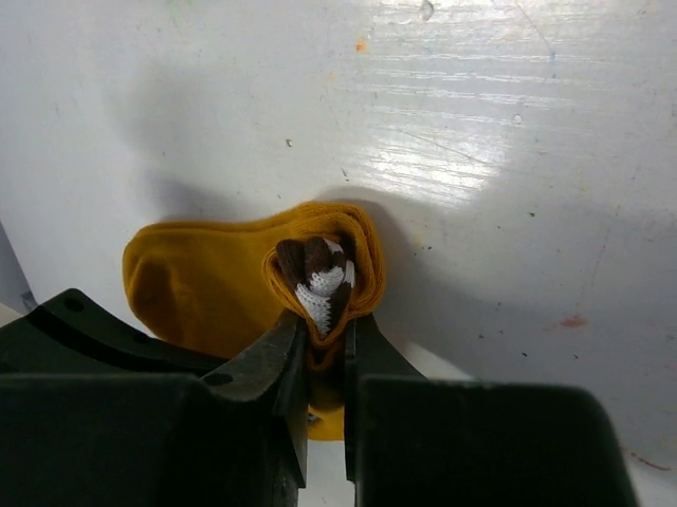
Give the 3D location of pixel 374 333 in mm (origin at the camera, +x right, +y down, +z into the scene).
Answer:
(7, 20, 103)

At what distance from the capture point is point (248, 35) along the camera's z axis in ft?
0.45

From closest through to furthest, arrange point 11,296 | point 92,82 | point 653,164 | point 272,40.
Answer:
point 653,164 < point 272,40 < point 92,82 < point 11,296

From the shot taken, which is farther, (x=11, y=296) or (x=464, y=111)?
(x=11, y=296)

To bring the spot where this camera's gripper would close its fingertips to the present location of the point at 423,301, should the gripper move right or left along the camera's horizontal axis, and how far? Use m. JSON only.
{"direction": "right", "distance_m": 0.030}

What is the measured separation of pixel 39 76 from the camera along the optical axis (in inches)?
10.02

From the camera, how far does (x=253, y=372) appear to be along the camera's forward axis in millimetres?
78

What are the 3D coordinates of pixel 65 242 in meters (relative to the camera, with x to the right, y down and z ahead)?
(-0.246, -0.008, 0.359)

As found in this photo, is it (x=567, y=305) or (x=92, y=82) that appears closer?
(x=567, y=305)

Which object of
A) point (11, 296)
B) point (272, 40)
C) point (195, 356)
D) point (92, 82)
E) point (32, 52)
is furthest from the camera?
point (11, 296)

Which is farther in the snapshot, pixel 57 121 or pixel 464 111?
pixel 57 121

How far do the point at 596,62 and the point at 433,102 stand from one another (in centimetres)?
3.7

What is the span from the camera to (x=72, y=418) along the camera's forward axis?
32 millimetres

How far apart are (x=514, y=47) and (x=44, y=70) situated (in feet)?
0.90

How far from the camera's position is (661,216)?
0.282 ft

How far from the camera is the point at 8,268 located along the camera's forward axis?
1.802 ft

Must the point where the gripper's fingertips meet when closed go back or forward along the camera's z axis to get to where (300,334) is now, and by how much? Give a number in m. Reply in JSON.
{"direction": "back", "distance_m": 0.043}

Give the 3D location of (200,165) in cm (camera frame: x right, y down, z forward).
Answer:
(-6.5, -3.8, 18.4)

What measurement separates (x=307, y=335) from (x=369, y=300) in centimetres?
3.8

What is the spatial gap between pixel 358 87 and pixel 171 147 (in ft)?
0.37

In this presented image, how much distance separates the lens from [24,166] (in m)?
0.35

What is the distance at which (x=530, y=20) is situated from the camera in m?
0.09

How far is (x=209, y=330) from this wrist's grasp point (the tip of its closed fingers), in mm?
90

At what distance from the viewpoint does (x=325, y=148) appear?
0.14m

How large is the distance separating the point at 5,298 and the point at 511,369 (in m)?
0.68

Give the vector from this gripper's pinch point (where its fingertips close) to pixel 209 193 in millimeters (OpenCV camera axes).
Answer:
(-57, -44, 38)

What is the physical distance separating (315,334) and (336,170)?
5.8 centimetres
